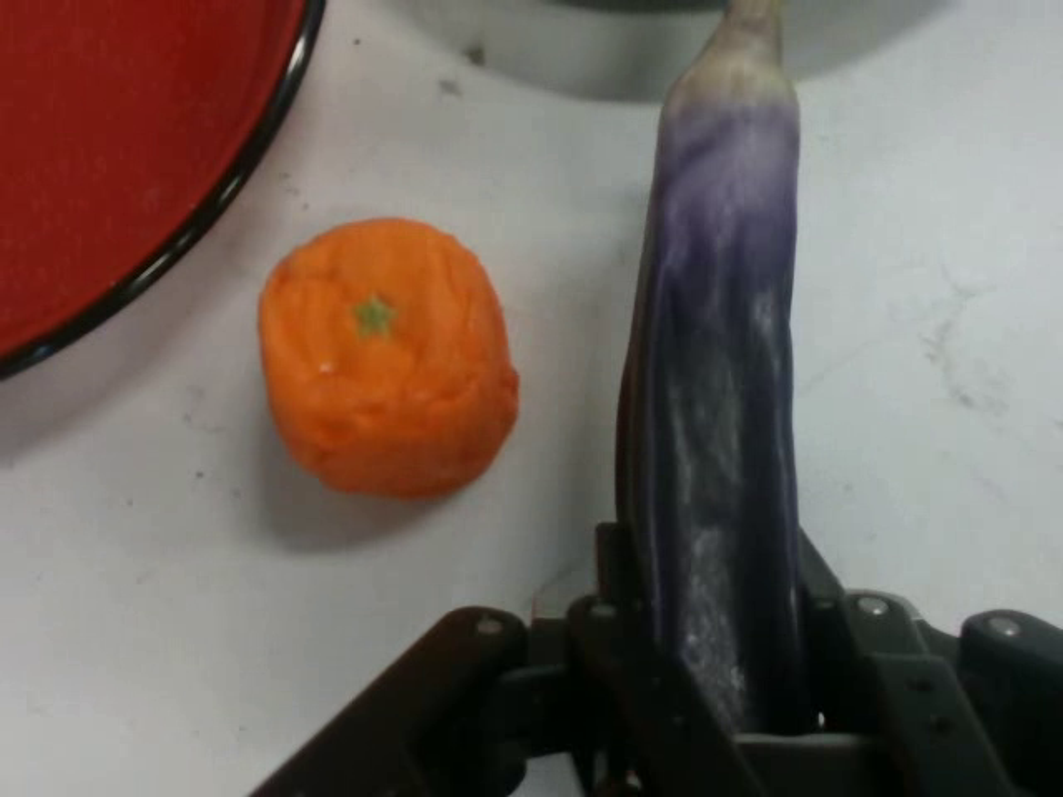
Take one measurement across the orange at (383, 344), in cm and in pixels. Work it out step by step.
Real size ≈ 6.7 cm
Edge pixels: (355, 221), (418, 498)
Apparent size = √((418 - 355)² + (498 - 221)²) = 284 px
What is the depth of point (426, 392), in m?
0.204
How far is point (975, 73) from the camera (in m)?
0.260
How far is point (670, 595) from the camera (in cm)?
15.2
